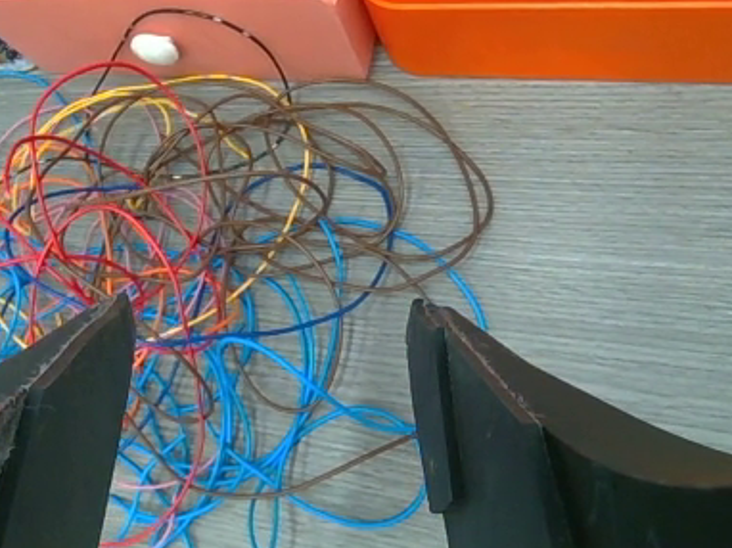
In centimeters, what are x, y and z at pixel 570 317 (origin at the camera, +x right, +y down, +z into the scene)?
(7.4, 1.5, 28.5)

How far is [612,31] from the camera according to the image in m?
0.27

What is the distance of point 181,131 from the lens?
34.0 cm

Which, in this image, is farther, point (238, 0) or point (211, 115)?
point (211, 115)

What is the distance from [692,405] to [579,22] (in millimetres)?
137

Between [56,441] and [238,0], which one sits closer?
[56,441]

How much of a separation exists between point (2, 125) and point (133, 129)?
3.28 inches

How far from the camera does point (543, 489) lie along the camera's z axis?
0.08 meters

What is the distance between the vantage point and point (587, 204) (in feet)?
0.97

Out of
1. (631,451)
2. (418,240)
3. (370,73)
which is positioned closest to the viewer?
(631,451)

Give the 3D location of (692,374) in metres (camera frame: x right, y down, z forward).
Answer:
(0.111, 0.034, 0.271)

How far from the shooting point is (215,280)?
315 mm

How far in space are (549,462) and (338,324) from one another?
0.22 m

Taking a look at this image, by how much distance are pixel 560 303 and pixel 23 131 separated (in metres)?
0.28

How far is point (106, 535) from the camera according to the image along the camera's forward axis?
30.5 cm

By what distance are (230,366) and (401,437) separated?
8.1 cm

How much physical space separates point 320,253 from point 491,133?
0.281 ft

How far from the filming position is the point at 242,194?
0.33 m

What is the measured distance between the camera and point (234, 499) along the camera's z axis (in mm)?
297

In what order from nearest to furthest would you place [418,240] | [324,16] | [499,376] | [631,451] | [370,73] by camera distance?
[631,451], [499,376], [324,16], [418,240], [370,73]

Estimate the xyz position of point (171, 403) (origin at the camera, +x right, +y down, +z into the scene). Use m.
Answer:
(-0.081, 0.054, 0.308)

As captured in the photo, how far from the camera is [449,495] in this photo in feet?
0.42

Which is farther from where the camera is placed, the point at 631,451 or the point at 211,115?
the point at 211,115
